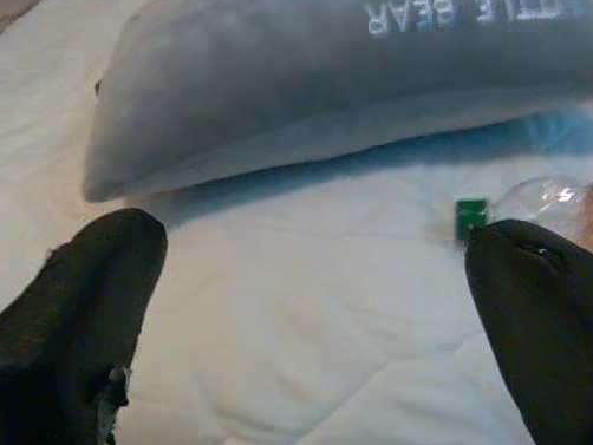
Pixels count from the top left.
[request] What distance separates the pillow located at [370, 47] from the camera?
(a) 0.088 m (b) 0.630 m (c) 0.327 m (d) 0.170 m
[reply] (c) 0.327 m
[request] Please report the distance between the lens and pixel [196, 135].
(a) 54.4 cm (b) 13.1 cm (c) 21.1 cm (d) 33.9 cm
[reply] (d) 33.9 cm
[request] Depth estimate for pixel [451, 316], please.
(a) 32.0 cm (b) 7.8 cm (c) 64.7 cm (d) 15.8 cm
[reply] (a) 32.0 cm
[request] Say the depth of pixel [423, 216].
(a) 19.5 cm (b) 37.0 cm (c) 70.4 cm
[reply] (b) 37.0 cm
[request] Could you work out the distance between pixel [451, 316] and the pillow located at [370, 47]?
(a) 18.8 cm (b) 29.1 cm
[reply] (a) 18.8 cm
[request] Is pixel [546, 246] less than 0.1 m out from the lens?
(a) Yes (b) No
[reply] (a) Yes
